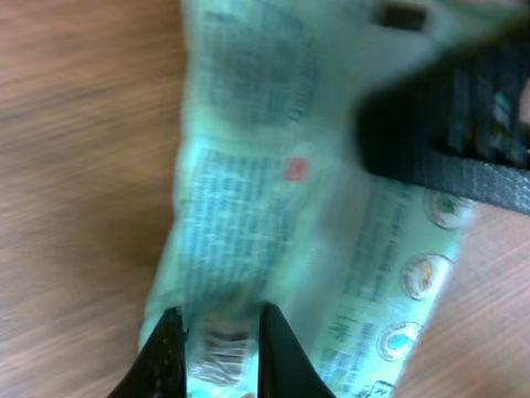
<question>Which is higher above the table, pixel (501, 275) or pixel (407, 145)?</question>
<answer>Pixel (407, 145)</answer>
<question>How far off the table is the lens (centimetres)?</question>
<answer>9.4cm</answer>
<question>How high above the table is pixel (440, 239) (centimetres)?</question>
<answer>2.6cm</answer>
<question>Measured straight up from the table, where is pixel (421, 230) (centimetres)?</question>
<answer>2.4cm</answer>
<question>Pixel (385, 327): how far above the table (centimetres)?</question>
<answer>2.5cm</answer>
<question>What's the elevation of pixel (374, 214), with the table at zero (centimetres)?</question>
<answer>1.8cm</answer>
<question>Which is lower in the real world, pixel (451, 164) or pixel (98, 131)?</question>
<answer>Pixel (98, 131)</answer>
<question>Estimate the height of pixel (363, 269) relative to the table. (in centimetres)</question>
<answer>2.0cm</answer>
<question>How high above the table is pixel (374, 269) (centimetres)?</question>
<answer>2.1cm</answer>
